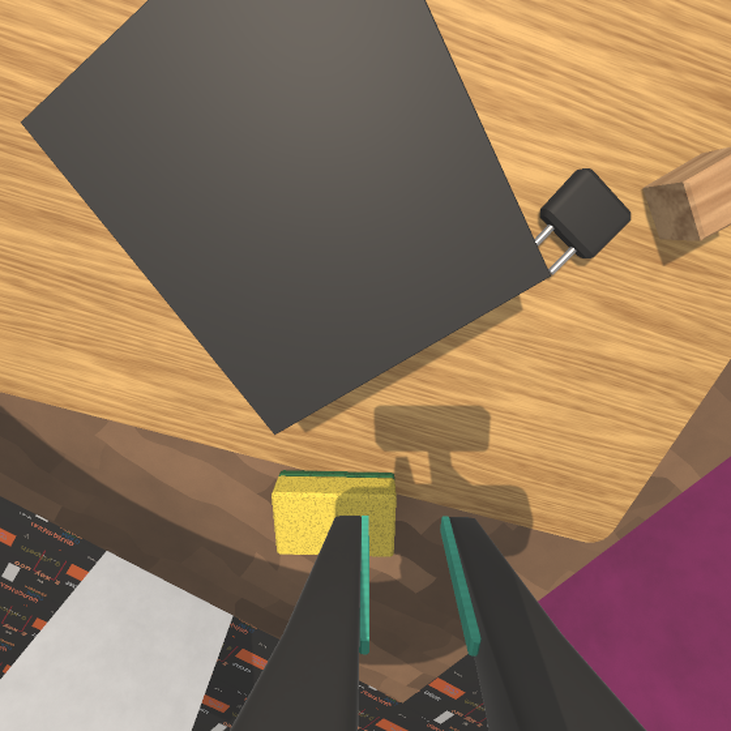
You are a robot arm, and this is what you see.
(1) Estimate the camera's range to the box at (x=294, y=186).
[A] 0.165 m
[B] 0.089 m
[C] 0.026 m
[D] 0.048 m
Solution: A
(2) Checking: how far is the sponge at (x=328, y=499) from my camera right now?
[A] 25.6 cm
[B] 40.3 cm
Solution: A
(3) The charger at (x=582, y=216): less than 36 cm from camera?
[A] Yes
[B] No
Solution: A
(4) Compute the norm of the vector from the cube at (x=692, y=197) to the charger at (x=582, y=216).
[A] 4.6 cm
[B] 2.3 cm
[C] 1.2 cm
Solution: A
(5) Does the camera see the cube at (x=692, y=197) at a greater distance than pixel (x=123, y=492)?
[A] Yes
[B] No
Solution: B
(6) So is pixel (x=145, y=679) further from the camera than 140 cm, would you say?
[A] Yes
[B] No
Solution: B
